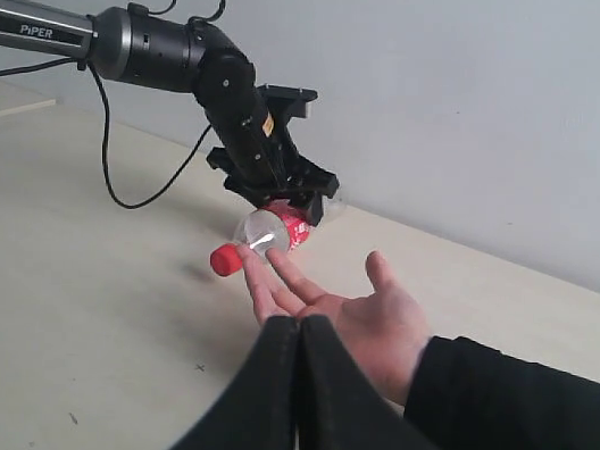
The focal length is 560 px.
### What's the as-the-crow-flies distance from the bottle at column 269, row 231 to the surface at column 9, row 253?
roughly 28.2 cm

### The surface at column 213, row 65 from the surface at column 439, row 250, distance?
roughly 39.7 cm

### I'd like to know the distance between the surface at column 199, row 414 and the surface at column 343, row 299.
roughly 14.7 cm

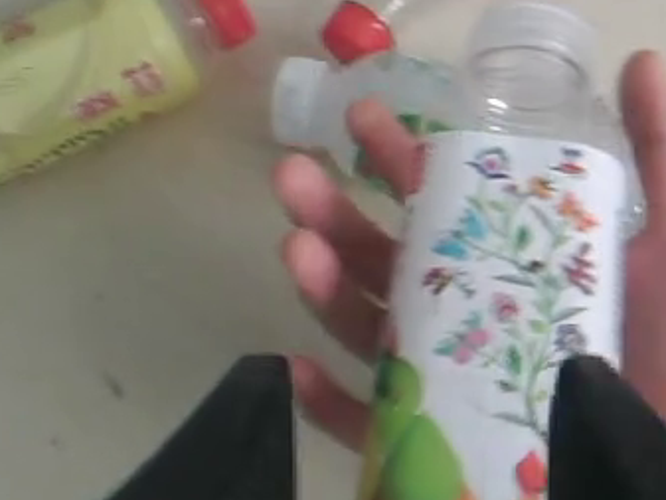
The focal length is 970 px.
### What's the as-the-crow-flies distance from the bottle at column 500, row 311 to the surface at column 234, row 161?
roughly 26.1 cm

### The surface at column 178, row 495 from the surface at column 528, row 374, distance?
roughly 15.3 cm

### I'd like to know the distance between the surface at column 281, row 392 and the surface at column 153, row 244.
roughly 36.1 cm

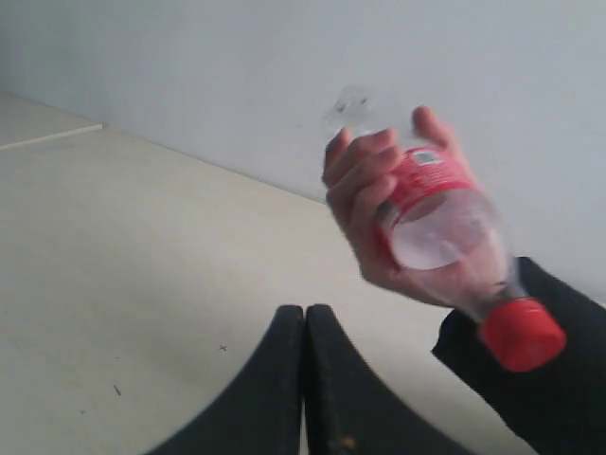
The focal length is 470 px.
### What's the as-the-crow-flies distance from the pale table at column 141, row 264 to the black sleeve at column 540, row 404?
roughly 47.8 cm

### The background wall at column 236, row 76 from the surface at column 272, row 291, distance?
roughly 41.7 cm

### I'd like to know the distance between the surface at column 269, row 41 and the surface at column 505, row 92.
roughly 36.8 cm

